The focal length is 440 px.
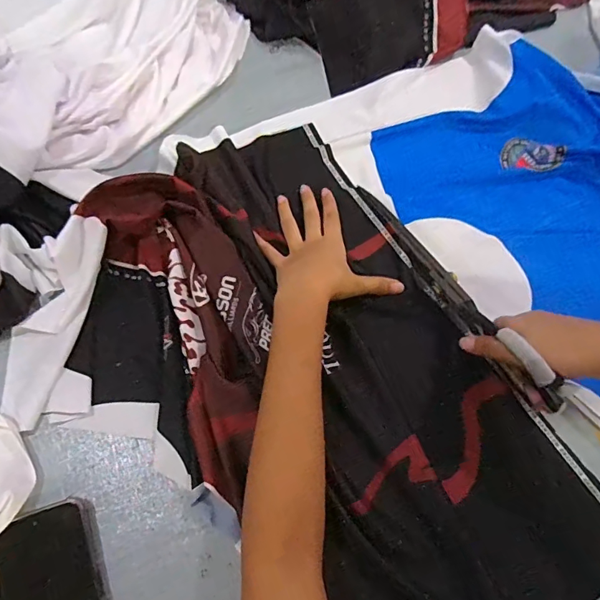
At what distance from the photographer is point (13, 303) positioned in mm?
427

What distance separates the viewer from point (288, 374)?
13.77 inches

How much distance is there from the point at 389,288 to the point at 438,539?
9.27 inches

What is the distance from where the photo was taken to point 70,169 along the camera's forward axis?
0.499 meters

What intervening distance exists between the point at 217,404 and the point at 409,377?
18.3 cm

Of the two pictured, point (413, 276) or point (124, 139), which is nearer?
point (413, 276)

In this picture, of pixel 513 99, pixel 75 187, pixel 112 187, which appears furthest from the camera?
pixel 513 99

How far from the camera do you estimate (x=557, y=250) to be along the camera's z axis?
20.03 inches

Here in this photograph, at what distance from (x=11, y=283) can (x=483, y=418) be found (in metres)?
0.475

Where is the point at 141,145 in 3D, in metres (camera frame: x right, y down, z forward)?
(-0.183, -0.174, 0.519)

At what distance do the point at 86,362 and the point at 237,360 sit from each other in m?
0.148

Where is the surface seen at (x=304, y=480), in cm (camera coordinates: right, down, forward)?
(0.3, 13.9, 31.9)

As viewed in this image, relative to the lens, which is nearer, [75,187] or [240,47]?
[75,187]

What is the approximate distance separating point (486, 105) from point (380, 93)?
0.414ft

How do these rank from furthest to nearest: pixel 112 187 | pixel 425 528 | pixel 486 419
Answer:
1. pixel 112 187
2. pixel 486 419
3. pixel 425 528

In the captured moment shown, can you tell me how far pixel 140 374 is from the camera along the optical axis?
1.327 ft

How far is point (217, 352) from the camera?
15.62 inches

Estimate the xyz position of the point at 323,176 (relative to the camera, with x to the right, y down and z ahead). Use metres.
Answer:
(0.025, -0.137, 0.517)

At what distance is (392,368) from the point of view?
1.378 feet

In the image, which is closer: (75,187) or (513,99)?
(75,187)

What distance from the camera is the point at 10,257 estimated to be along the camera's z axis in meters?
0.425

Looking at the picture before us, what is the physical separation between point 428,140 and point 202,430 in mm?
423

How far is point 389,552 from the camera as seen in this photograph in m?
0.345
